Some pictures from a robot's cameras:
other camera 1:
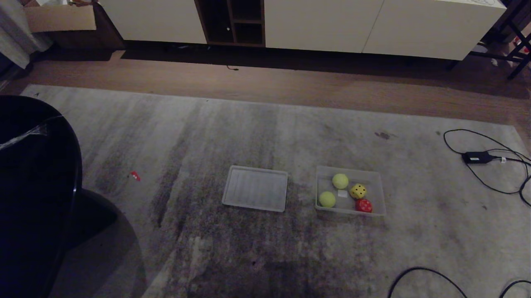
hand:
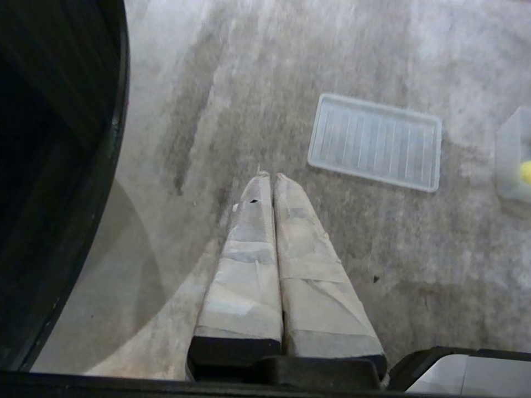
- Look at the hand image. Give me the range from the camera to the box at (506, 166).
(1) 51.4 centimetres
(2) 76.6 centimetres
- 2
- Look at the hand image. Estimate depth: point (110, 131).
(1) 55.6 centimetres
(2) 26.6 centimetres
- 2
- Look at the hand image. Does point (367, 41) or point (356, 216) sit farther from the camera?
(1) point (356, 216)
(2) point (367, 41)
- 2
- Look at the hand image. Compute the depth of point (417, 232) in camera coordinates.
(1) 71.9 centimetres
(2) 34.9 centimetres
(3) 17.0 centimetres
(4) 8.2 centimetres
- 1
